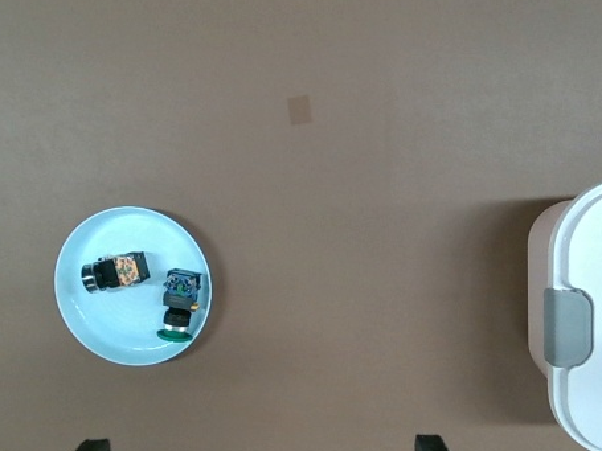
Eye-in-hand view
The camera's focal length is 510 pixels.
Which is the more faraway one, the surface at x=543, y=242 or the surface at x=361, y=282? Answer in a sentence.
The surface at x=361, y=282 is further.

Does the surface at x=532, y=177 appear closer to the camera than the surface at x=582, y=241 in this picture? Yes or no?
No.

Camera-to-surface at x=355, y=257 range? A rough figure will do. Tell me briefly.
Roughly 0.58 m.

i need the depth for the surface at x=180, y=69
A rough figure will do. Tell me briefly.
Somewhere near 0.58 m.

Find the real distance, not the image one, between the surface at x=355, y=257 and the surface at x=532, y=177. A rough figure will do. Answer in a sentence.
I'd say 0.21 m.

